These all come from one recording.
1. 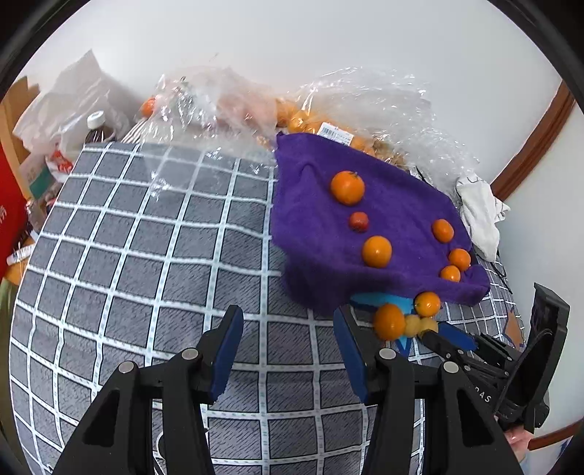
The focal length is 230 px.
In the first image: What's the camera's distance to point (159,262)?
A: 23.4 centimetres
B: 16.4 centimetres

B

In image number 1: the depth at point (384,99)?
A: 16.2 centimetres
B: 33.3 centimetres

B

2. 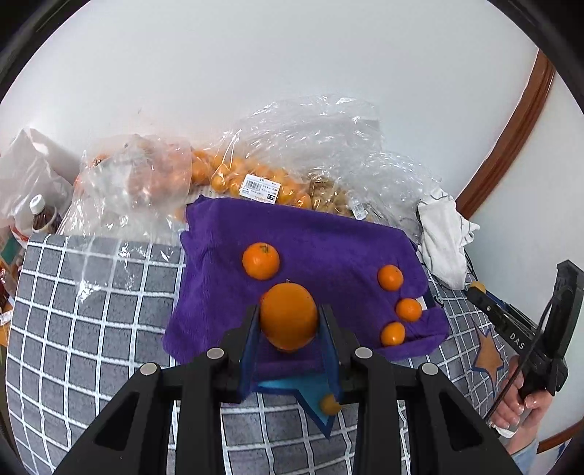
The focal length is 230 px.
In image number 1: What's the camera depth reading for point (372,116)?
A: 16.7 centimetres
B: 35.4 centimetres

B

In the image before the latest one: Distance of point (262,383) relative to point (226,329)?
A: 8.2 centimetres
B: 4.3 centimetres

A

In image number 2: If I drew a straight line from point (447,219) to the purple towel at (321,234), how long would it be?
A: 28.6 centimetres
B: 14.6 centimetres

A

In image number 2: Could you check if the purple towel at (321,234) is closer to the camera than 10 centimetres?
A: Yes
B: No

B

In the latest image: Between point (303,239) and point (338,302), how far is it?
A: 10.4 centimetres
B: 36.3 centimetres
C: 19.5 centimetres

A

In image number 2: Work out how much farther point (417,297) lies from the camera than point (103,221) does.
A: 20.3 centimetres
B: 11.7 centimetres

B

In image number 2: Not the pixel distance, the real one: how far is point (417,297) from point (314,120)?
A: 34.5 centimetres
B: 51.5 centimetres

A

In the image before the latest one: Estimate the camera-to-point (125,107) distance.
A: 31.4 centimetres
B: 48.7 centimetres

A

